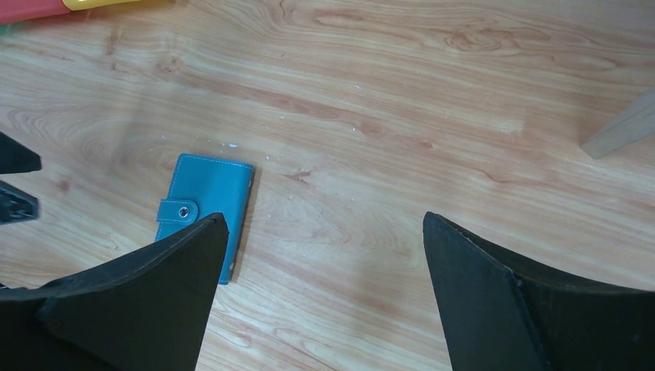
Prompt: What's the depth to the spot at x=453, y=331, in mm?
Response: Approx. 113 mm

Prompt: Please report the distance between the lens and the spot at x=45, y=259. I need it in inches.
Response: Approx. 13.2 in

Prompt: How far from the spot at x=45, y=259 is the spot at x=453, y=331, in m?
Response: Approx. 0.399 m

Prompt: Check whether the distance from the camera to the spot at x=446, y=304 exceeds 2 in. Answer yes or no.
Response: Yes

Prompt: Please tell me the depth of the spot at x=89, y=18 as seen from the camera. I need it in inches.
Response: Approx. 15.5 in

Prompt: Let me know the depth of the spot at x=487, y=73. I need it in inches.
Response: Approx. 10.9 in

